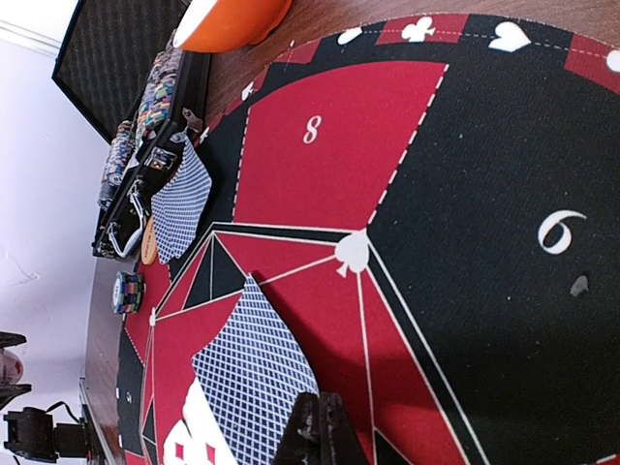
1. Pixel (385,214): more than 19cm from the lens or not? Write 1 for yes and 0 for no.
0
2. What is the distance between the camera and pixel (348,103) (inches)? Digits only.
5
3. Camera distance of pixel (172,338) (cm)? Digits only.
20
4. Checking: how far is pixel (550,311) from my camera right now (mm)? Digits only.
64
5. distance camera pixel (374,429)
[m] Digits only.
0.09
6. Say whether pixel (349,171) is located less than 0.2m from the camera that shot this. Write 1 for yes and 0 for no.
1
